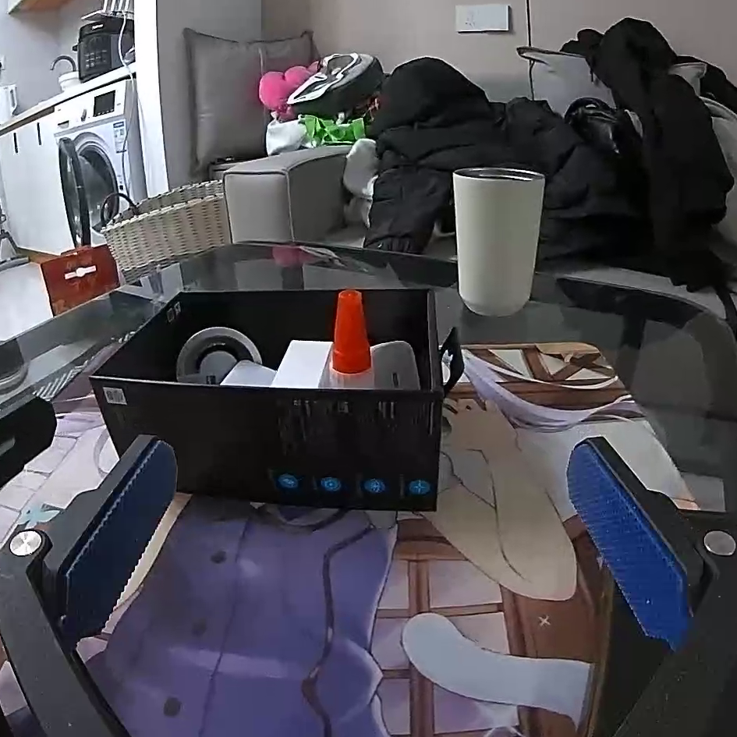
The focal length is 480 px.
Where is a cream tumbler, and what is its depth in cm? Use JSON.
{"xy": [495, 199], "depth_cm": 38.1}
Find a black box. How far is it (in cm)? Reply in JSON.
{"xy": [278, 445], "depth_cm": 21.0}
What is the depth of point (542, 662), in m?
0.138
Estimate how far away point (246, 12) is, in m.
1.513
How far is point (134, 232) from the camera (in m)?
1.131
